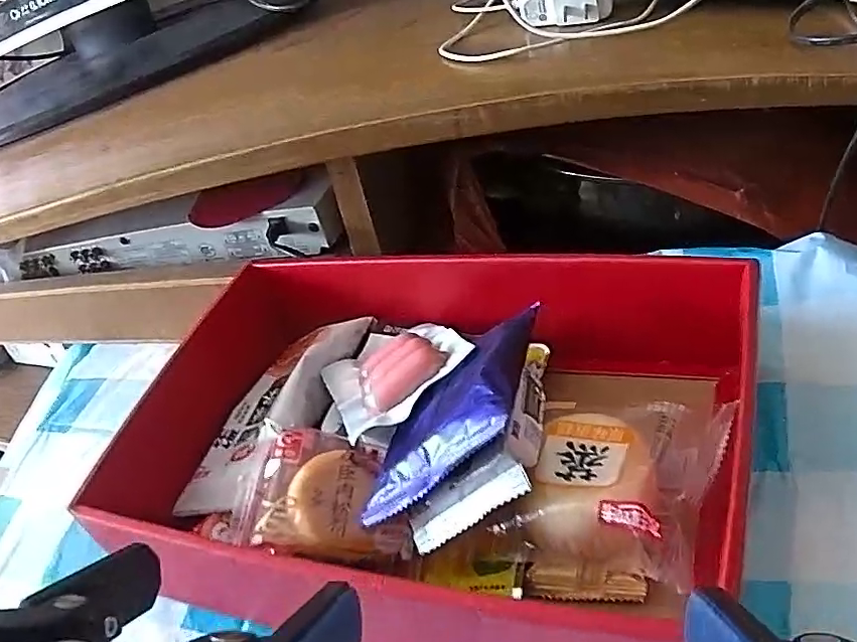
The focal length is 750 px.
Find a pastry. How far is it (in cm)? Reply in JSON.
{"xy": [595, 472], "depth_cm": 27.9}
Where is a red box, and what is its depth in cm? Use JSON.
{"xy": [434, 628], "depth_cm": 25.7}
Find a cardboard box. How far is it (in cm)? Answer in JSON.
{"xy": [649, 322], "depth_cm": 36.1}
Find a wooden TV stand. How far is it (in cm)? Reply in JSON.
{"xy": [414, 79], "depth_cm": 39.1}
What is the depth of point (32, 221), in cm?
41.0
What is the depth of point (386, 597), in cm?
24.6
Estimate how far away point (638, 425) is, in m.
0.290
